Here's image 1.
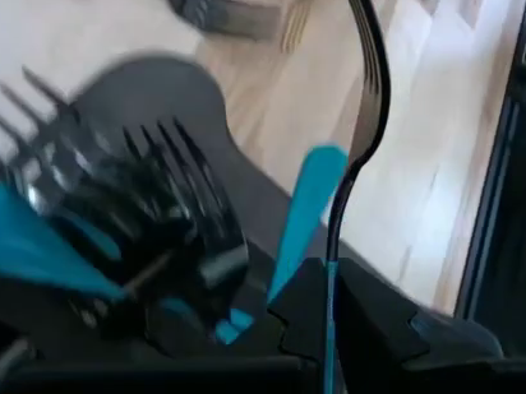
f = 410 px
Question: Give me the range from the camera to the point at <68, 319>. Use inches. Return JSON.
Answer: {"result_in": 6.2}

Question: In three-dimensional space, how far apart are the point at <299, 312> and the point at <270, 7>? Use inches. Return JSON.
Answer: {"result_in": 8.3}

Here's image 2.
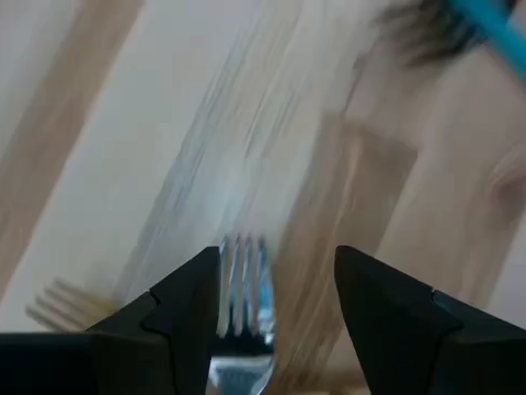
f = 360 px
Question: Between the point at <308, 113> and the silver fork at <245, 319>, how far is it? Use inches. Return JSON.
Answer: {"result_in": 3.3}

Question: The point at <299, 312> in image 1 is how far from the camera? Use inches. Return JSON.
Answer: {"result_in": 2.9}

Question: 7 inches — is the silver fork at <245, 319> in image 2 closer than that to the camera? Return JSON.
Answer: {"result": true}

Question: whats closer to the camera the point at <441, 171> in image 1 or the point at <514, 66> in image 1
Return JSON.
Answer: {"result": "point at <441, 171> in image 1"}

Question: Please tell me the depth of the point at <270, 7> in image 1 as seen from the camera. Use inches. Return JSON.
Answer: {"result_in": 9.4}

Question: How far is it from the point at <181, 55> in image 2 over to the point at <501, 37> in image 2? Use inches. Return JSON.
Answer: {"result_in": 4.9}

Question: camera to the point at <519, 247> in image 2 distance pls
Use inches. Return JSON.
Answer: {"result_in": 5.2}

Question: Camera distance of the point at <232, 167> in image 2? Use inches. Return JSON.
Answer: {"result_in": 5.6}

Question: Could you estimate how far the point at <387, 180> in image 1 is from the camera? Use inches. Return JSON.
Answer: {"result_in": 10.5}

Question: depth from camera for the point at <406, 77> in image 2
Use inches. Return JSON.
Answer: {"result_in": 5.6}

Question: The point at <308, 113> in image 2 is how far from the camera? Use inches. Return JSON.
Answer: {"result_in": 5.6}

